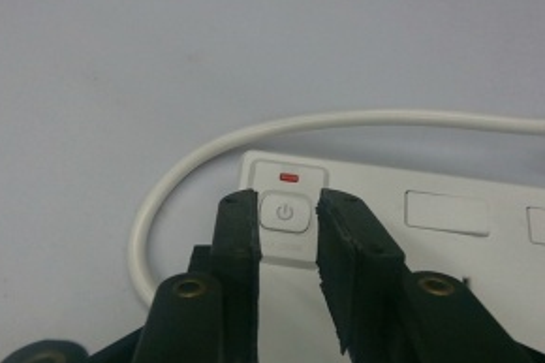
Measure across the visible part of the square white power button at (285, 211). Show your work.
Actual size: about 1.3 cm
Edges: (283, 229), (287, 194)
Size in pixels = sqrt((287 - 283)^2 + (229 - 194)^2) = 35 px
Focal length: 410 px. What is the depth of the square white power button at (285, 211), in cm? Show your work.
Distance = focal length * actual size / size in pixels = 410 * 1.3 / 35 = 15.2 cm
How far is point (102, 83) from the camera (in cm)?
19.8
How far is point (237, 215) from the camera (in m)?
0.092
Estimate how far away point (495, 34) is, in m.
0.210
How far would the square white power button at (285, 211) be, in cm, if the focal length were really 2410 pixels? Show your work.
Distance = focal length * actual size / size in pixels = 2410 * 1.3 / 35 = 89.5 cm
